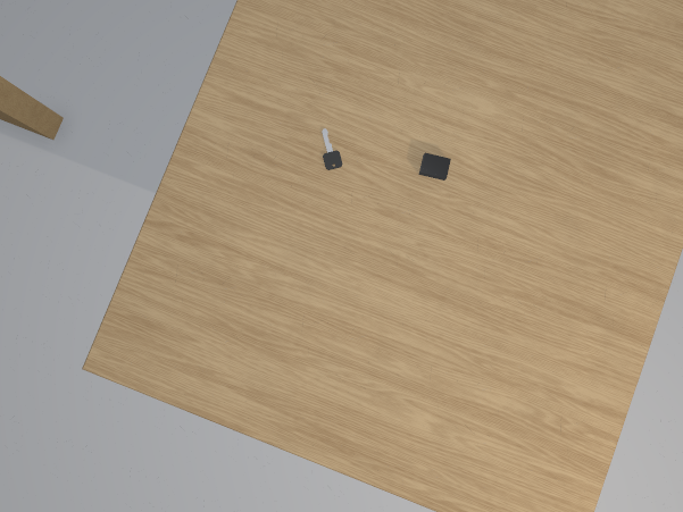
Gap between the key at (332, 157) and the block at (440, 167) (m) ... 0.106
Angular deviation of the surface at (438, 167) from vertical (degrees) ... 90
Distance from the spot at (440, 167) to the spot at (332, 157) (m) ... 0.148
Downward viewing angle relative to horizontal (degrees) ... 86
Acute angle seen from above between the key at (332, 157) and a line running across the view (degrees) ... 76
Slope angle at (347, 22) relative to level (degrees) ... 0
